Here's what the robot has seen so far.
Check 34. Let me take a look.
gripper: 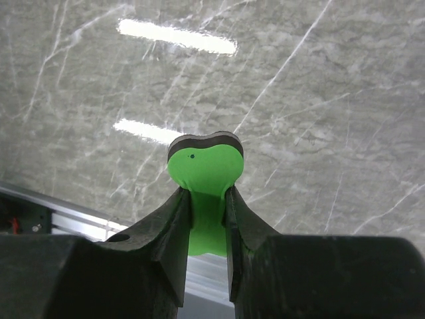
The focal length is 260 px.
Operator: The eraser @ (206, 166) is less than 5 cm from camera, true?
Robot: No.
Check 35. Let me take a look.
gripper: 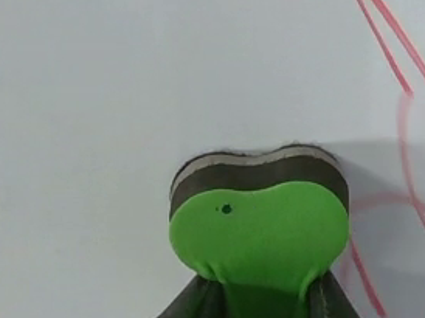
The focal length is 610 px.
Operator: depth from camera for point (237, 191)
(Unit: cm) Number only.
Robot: 12.2
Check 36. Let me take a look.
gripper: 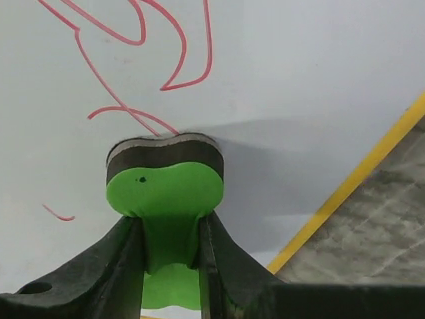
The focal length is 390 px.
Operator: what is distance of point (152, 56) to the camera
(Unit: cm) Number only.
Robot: 12.0
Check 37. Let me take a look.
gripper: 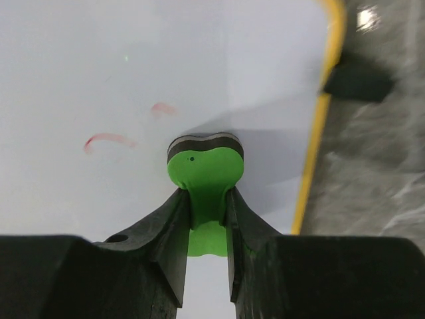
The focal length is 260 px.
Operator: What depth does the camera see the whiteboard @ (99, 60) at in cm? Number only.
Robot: 12.3
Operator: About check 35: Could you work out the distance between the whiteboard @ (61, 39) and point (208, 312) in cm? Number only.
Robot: 6.4
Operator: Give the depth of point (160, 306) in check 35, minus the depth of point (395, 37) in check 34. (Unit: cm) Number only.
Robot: -12.9
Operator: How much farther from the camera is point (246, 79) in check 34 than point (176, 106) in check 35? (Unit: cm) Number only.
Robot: 20.0
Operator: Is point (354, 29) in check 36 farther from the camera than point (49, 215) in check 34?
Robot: No.
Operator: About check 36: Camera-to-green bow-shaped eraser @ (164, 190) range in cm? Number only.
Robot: 12.6
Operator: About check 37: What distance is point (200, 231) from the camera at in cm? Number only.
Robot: 13.9
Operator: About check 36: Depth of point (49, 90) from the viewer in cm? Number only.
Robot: 12.3
